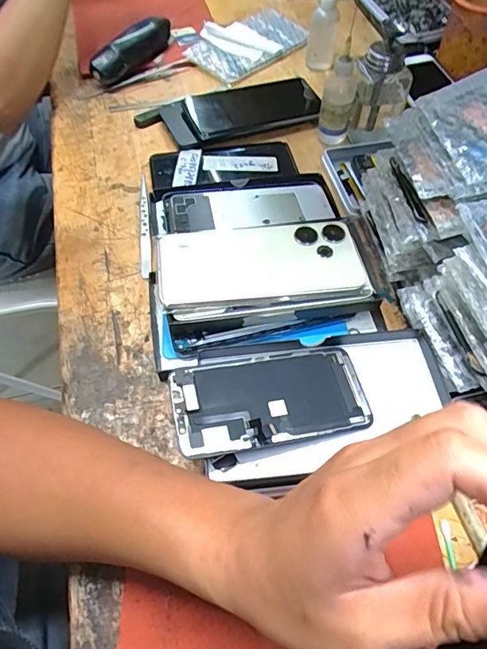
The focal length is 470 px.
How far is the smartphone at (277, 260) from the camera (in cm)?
40.6
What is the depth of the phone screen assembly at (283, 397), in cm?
33.6
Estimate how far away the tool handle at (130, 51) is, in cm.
56.9
